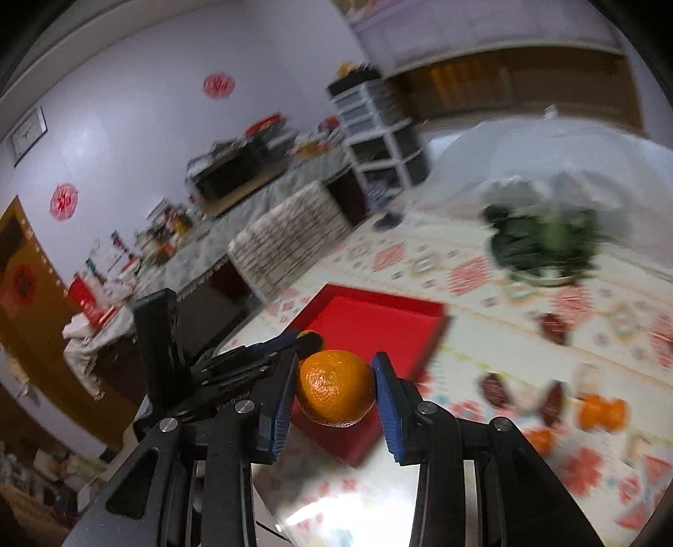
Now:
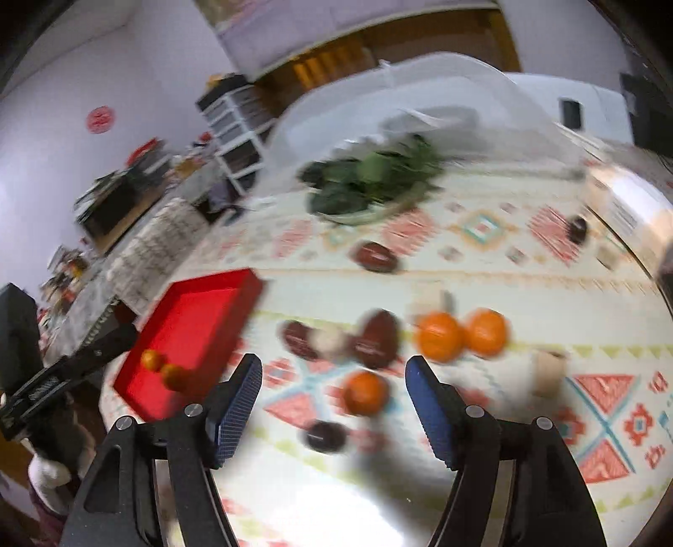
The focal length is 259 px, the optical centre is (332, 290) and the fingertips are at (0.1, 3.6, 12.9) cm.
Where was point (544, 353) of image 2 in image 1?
[640, 437]
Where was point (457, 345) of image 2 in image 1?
[598, 419]
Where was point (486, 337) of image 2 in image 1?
[616, 417]
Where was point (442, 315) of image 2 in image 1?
[597, 396]
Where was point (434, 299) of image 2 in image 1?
[594, 381]
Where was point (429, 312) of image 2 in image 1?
[590, 391]
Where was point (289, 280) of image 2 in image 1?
[470, 322]
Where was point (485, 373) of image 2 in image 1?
[605, 442]
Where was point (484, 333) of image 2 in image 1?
[617, 415]
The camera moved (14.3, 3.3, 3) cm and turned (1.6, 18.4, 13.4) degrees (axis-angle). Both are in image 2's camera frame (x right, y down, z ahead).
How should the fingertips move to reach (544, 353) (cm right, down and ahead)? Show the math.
In image 1: (640, 437)
Lens distortion: too large to triangulate
Depth by eye ≈ 14.0 cm
Right of the camera ≈ 15.8 cm
Down from the camera ≈ 4.7 cm
Offset = (right, down, depth) - fingertips = (15.8, 4.7, 14.0) - (0.1, 3.6, 12.9) = (15.7, 1.1, 1.1) cm
Between the fingers? no
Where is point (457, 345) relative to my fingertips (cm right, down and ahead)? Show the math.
In image 1: (598, 419)
Lens distortion: too large to triangulate
Depth by eye ≈ 15.8 cm
Right of the camera ≈ 8.4 cm
Down from the camera ≈ 3.7 cm
Offset = (right, down, depth) - fingertips = (8.4, 3.7, 15.8) - (0.1, 3.6, 12.9) = (8.3, 0.1, 2.9) cm
Between the fingers? no
